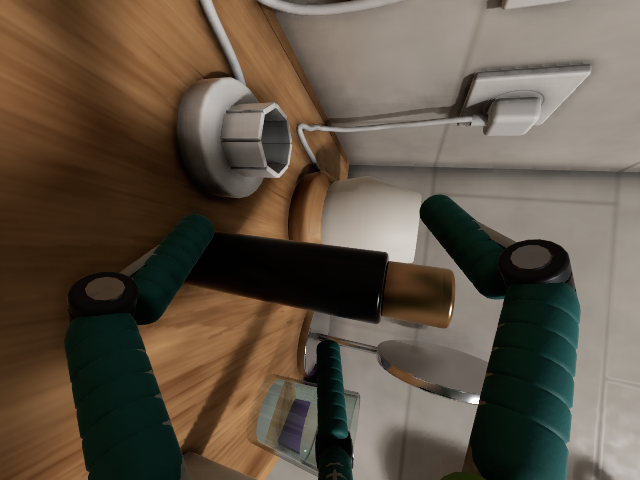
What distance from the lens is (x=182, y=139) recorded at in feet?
0.444

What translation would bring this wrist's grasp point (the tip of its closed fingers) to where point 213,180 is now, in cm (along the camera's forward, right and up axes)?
(1.6, -5.8, 4.7)

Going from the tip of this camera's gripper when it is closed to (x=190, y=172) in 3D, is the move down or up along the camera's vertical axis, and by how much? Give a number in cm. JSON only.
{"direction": "up", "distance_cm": 5.1}

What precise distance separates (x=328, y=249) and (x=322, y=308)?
1.07 inches

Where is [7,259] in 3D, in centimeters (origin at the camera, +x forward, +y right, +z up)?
(8.3, -9.8, -0.6)

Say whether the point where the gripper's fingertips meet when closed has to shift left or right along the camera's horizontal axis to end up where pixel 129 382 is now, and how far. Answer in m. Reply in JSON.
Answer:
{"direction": "left", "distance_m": 0.040}

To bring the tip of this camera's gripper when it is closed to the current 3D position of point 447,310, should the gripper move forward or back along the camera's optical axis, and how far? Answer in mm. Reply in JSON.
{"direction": "back", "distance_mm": 24}

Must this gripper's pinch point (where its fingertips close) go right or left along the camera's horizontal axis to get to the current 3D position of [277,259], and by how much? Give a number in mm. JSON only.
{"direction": "left", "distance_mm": 20}

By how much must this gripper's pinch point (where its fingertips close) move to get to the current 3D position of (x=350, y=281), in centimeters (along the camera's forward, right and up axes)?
(-1.6, 1.3, -0.3)

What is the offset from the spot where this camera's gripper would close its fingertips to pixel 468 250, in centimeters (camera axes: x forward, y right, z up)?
(-5.1, 4.4, 1.1)

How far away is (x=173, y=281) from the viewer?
8.2 centimetres

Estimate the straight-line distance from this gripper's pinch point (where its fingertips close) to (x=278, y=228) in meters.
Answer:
0.134

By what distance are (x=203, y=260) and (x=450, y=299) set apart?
0.116 m

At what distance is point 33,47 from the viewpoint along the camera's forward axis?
0.273 ft

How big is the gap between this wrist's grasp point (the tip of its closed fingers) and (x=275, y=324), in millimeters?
167

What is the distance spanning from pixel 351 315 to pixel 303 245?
4.0cm

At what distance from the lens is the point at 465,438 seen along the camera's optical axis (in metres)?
0.415

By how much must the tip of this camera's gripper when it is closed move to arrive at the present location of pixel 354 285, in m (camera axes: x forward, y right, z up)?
(-0.017, 0.014, -0.005)

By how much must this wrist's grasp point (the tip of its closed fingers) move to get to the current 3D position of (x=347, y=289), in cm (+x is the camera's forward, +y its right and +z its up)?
(-1.6, 1.1, -0.7)

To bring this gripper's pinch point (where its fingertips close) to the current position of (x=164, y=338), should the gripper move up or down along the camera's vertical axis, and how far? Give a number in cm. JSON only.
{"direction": "down", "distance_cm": 3.9}
